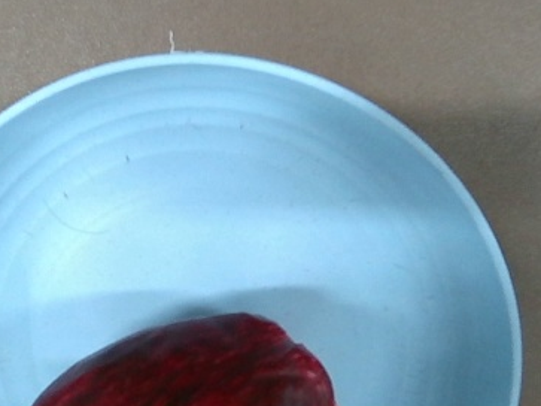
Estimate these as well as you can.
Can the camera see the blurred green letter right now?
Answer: No
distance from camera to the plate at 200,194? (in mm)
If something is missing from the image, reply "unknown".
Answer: 184
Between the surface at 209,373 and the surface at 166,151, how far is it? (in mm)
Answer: 76
